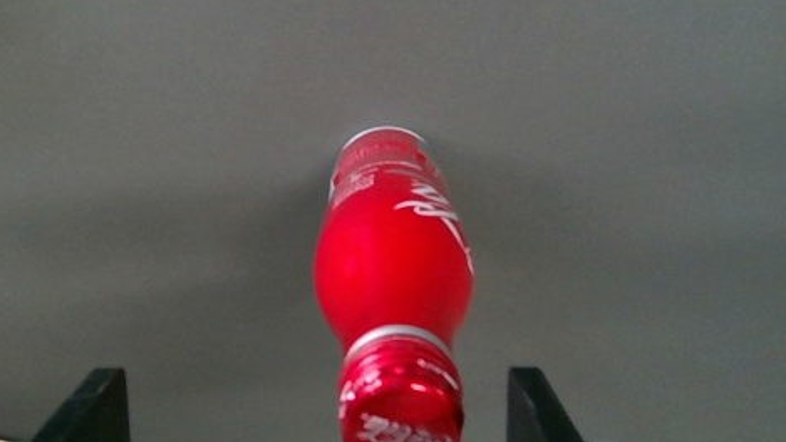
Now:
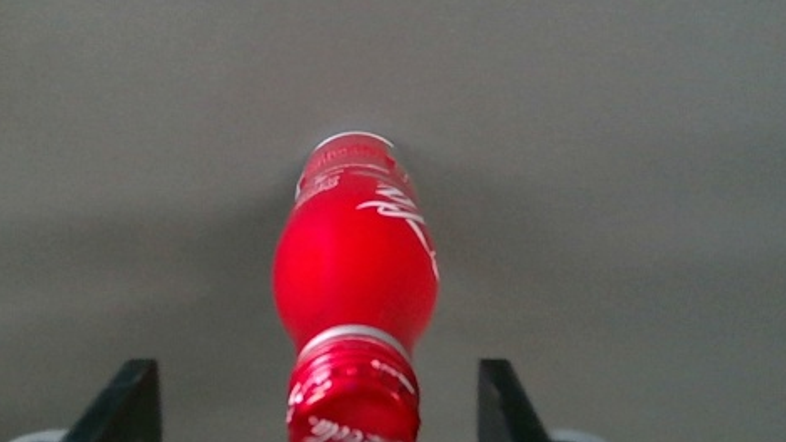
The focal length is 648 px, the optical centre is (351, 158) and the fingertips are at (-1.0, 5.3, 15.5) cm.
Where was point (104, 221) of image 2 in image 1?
[142, 213]
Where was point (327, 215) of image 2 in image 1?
[366, 215]
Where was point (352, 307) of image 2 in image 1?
[396, 307]
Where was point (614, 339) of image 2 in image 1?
[643, 324]
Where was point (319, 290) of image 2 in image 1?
[362, 291]
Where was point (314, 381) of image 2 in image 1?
[364, 380]
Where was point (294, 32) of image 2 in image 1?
[323, 31]
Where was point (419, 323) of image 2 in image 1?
[457, 319]
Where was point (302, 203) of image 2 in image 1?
[339, 202]
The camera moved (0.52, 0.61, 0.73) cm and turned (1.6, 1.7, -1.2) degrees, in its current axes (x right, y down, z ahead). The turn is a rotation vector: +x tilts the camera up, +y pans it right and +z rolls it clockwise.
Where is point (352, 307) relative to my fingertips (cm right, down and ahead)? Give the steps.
Match in image 1: (396, 307)
Lens distortion: small
Corrected for the turn = (396, 307) rotated by (-1.6, -1.7, 1.2) degrees = (374, 327)
Shift in x = 374 - 352 = 22 px
Pixels from centre = 374 - 351 = 23 px
Depth = (focal length × move right - pixels from centre × move ahead) / shift = (648 × 0.52 - 23 × 0.73) / 22 = (336.96 - 16.79) / 22 = 320.17 / 22 = 14.6 cm
Right of the camera = (x - centre x) × depth / focal length = (352 - 351) × 14.6 / 648 = 0.0 cm
Down from the camera = (y - centre y) × depth / focal length = (307 - 158) × 14.6 / 648 = 3.4 cm
Offset = (right, down, depth) - fingertips = (0.0, 3.4, 14.6) - (-1.0, 5.3, 15.5) = (1.0, -1.9, -0.9) cm
Between the fingers? no
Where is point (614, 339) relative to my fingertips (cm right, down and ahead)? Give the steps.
Match in image 1: (643, 324)
Lens distortion: small
Corrected for the turn = (643, 324) rotated by (-1.6, -1.7, 1.2) degrees = (619, 347)
Shift in y = 347 - 339 = 8 px, too small to triangulate
Estimated depth ≈ 32.5 cm
Right of the camera ≈ 13.3 cm
Down from the camera ≈ 9.2 cm
Offset = (right, down, depth) - fingertips = (13.3, 9.2, 32.5) - (-1.0, 5.3, 15.5) = (14.3, 3.9, 17.0) cm
Between the fingers? no
